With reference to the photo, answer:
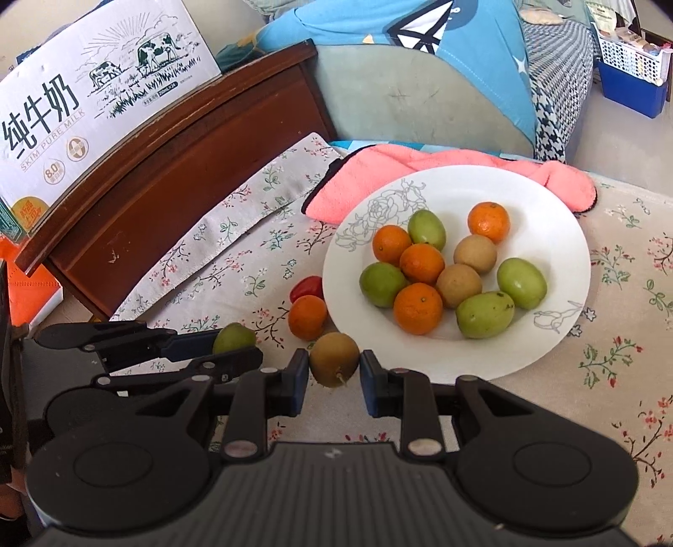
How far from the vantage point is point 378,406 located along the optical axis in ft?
0.313

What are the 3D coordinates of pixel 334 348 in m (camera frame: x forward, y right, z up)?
(0.139, 0.001, -0.029)

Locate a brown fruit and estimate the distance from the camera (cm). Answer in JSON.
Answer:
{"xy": [334, 364], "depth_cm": 13.6}

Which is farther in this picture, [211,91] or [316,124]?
[316,124]

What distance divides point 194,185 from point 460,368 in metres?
0.354

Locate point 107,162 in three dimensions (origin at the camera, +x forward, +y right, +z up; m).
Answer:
(0.255, -0.242, 0.129)

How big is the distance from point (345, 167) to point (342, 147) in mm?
143

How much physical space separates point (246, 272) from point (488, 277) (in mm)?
227

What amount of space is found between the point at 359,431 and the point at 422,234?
14.0 centimetres

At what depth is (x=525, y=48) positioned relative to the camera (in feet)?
0.719

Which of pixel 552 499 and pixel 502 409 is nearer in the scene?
pixel 552 499

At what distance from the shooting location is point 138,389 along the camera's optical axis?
0.122 m

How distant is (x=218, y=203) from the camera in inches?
15.10

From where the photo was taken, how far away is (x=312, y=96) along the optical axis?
0.428 meters

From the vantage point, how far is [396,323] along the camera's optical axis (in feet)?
0.669

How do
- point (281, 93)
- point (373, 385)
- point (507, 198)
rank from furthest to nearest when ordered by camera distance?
point (281, 93), point (507, 198), point (373, 385)

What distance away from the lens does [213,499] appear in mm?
41

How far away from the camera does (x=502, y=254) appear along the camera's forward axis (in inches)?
8.09
